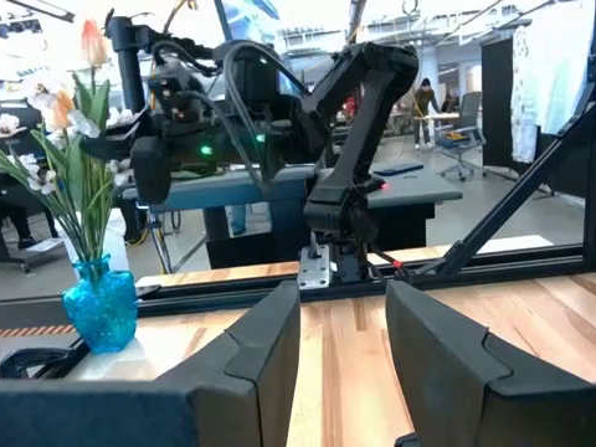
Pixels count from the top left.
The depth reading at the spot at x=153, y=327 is 58.3 centimeters.
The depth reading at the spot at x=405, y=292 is 9.6 centimeters.
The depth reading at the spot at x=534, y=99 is 352.6 centimeters.
